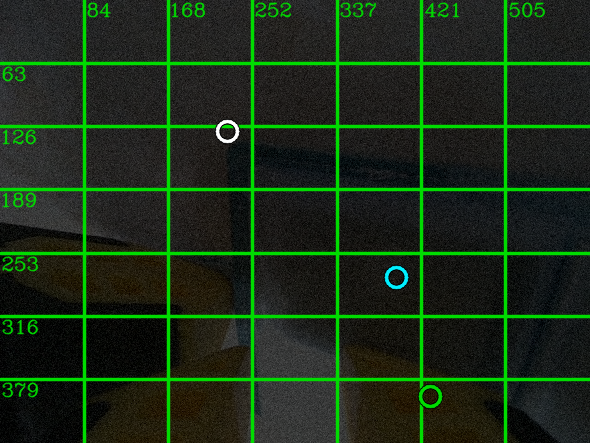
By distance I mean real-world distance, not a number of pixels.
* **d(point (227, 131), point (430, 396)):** 3.3 inches.
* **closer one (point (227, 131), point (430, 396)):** Point (430, 396).
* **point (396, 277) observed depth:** 3.4 inches.
